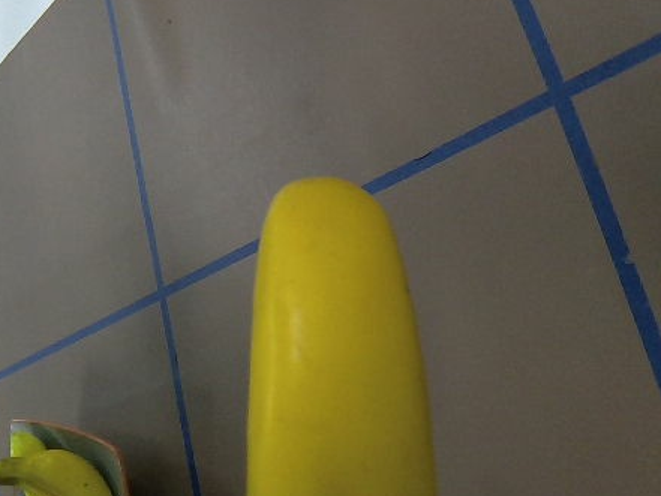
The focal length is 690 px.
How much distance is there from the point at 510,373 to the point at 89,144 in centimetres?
52.4

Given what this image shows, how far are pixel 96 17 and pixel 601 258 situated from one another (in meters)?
0.595

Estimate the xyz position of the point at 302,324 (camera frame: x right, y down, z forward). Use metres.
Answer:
(-0.006, 0.017, 0.155)

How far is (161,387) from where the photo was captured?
0.647 metres

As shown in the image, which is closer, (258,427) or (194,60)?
(258,427)

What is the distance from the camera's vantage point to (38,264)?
2.659 ft

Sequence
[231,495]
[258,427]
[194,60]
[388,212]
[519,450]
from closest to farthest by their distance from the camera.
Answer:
[258,427]
[519,450]
[388,212]
[231,495]
[194,60]

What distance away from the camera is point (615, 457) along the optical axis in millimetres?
389

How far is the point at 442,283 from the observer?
458mm

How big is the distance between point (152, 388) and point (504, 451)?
358mm

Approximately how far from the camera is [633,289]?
38.4 cm

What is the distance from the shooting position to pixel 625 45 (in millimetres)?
390

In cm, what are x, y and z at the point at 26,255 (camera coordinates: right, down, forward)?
(-37.6, 1.0, 83.1)

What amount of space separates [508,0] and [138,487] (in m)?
0.538

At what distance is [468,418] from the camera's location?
0.445 meters

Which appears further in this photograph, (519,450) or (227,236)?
(227,236)

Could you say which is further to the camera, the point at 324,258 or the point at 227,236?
the point at 227,236

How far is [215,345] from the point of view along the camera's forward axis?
60.0cm

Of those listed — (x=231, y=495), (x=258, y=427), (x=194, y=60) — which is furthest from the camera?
(x=194, y=60)

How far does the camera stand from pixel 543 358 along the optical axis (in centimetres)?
41.5

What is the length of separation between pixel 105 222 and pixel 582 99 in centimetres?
49.8

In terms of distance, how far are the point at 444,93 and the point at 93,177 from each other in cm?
43.3

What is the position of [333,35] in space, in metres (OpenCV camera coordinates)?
(0.002, -0.162, 0.523)
